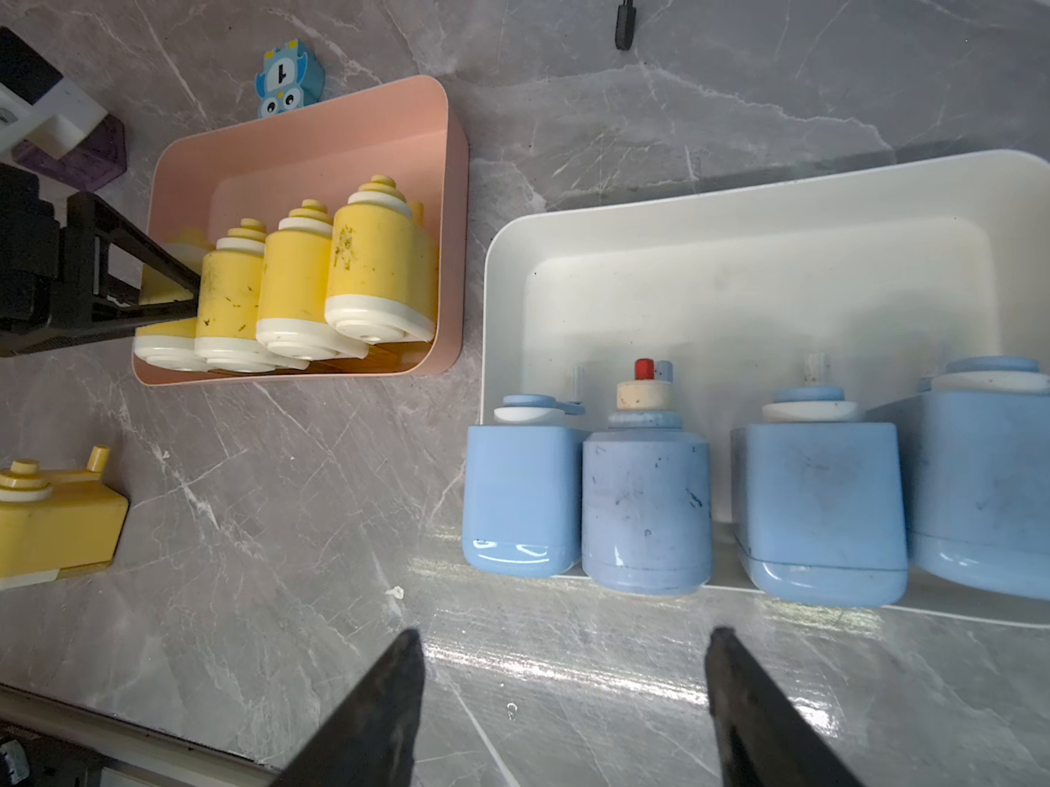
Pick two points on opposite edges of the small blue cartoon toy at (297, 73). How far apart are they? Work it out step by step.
Actual size ≈ 5.9 cm
Edge pixels: (255, 86), (321, 66)
Size in the image = √((321 − 255)² + (86 − 66)²) = 69 px
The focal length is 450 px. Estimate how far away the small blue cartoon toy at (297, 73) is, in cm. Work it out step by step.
Depth = focal length × actual size ÷ size in the image = 450 × 5.9 ÷ 69 = 38.5 cm
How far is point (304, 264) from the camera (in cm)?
25.4
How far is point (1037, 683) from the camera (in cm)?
20.7
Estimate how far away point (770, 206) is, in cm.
23.8
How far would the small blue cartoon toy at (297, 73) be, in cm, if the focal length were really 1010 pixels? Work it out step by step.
Depth = focal length × actual size ÷ size in the image = 1010 × 5.9 ÷ 69 = 86.4 cm
